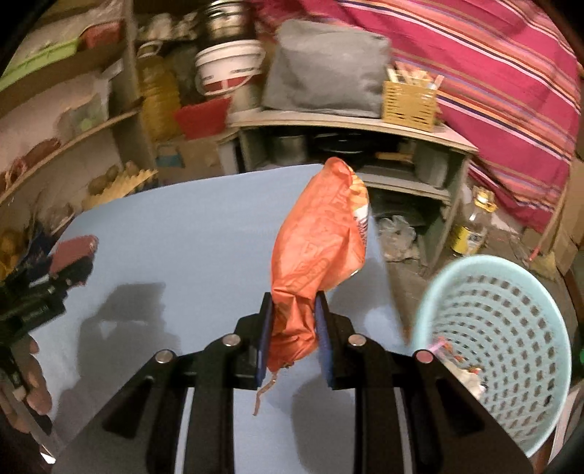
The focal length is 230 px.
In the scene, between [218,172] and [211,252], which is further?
[218,172]

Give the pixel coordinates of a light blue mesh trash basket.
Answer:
[496, 335]

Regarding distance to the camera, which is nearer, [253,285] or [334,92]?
[253,285]

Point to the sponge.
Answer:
(73,252)

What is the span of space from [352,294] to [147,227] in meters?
0.340

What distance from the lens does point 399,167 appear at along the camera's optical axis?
2.419 ft

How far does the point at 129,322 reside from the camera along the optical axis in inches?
7.67

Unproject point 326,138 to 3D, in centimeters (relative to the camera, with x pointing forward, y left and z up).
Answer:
(74.6, -11.9, 36.2)

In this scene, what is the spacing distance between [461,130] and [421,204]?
1.324 feet

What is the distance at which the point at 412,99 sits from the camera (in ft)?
1.561

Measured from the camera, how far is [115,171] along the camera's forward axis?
725mm

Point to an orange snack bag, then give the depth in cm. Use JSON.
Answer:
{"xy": [321, 241], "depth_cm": 13.2}

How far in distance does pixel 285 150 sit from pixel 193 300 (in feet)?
2.288

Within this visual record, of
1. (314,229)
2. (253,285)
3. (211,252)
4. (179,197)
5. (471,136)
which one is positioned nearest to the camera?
(314,229)

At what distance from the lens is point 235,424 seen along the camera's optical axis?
0.405ft

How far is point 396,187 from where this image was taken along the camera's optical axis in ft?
2.199

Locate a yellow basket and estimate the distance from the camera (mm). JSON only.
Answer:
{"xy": [409, 98], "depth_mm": 479}

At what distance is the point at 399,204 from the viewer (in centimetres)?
91.0

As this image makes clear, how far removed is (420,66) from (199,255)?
1.003 meters

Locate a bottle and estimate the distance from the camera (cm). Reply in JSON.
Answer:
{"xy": [475, 226], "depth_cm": 74.0}

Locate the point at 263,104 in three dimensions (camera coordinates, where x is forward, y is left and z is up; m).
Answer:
(0.826, 0.126, 0.569)

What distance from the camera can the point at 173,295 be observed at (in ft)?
0.736
